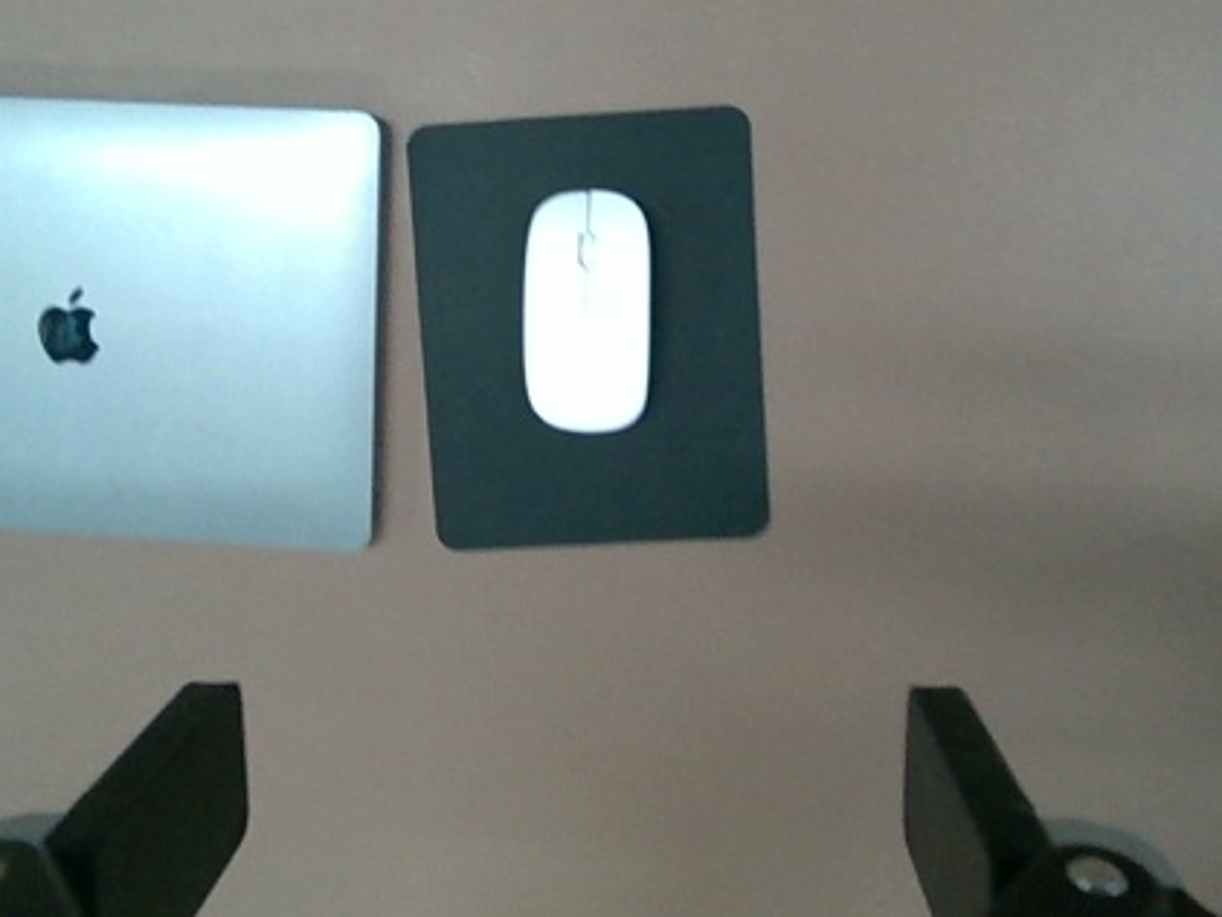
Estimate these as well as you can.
Question: If a cloth is pulled across the picture starting from the right edge, which gets covered first: the white mouse or the closed silver laptop?
Answer: the white mouse

Question: If the closed silver laptop and the white mouse were both pushed leftward across the camera's view, which of the white mouse or the closed silver laptop would be in the lead?
Answer: the closed silver laptop

